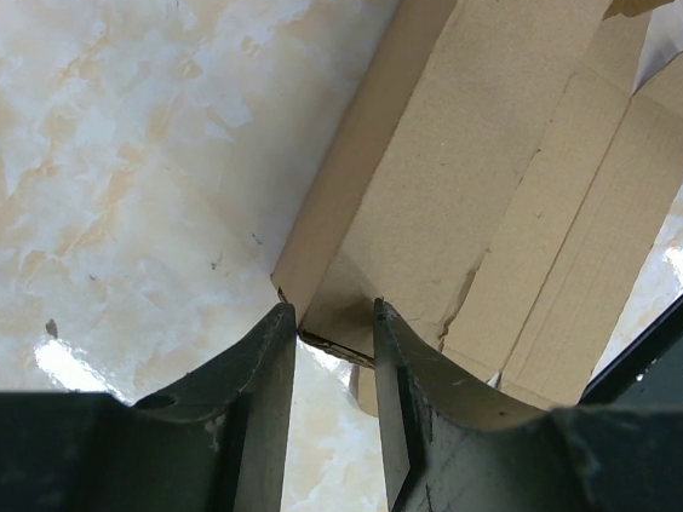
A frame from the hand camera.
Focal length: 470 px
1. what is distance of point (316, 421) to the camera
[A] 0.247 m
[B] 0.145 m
A
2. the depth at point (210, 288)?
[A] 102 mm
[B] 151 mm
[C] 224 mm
C
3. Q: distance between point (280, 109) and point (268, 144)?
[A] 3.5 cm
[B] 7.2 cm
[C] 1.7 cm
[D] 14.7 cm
C
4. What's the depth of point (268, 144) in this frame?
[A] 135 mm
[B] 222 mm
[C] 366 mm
B
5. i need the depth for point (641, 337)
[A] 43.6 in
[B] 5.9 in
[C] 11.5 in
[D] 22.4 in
C
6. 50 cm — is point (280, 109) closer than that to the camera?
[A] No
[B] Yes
B
